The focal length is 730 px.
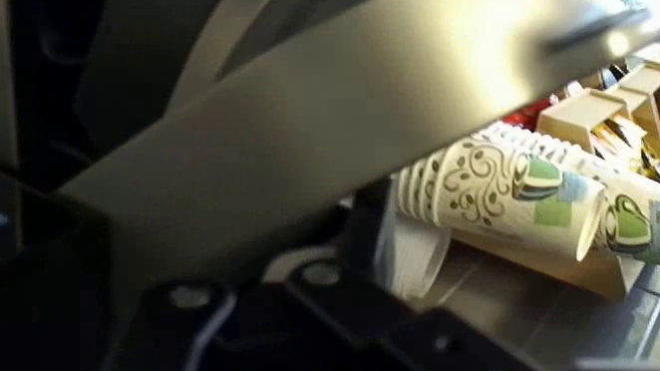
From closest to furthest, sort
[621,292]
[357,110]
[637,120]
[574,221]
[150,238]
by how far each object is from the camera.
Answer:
[357,110] < [150,238] < [574,221] < [621,292] < [637,120]

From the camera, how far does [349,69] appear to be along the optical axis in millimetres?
149

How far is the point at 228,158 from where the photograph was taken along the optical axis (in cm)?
16.4

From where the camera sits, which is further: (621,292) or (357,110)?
(621,292)

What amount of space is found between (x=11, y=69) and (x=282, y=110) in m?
0.077

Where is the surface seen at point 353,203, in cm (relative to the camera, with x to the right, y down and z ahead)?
(0.5, 0.4, 14.5)

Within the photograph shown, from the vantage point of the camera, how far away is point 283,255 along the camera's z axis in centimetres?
17.1

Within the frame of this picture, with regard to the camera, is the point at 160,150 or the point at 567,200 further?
the point at 567,200

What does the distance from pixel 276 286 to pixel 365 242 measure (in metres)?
0.017

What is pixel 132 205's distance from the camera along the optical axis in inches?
7.12

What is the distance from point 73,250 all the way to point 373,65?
0.268ft

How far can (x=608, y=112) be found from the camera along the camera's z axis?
29.47 inches

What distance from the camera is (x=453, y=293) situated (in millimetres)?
765

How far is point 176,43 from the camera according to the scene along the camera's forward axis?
17.9 cm

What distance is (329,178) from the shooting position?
0.510 feet

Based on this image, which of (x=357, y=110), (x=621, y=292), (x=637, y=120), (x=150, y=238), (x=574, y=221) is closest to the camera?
(x=357, y=110)

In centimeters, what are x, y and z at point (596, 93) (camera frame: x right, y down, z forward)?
(30.1, -10.3, 79.0)

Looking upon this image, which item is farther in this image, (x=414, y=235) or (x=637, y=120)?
(x=637, y=120)

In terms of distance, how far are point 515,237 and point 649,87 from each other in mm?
533

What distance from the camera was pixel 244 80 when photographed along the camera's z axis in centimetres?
15.6

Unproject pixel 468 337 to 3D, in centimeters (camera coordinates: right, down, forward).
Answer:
(1.8, 1.9, 9.3)

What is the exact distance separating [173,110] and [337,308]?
76 mm

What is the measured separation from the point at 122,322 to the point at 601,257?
549mm
